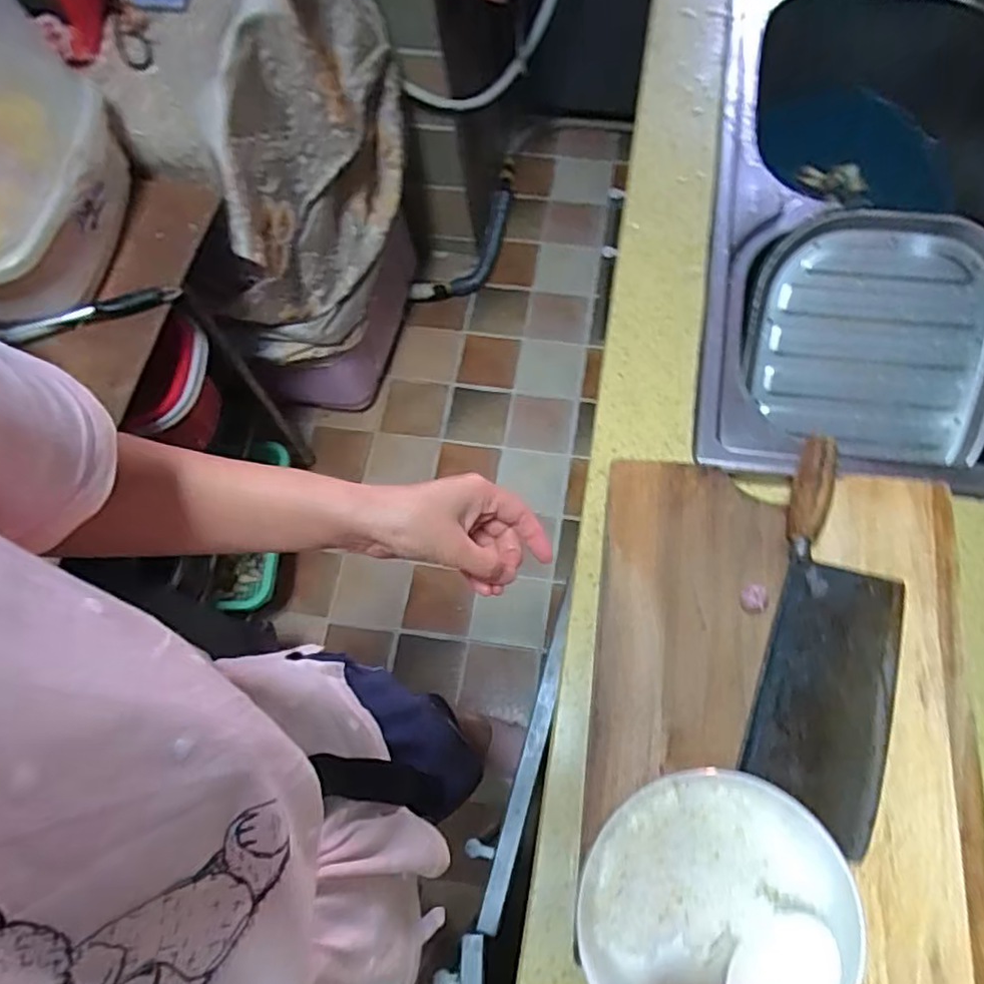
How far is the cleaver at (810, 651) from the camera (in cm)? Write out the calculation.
Opposite edges: (812, 438), (860, 861)
True span ≈ 33.8 cm
Span in the image = √((860 - 812)² + (861 - 438)²) = 426 px
Focal length ≈ 660 px
Depth = focal length · true span / span in the image = 660 · 33.8 / 426 = 52.4 cm
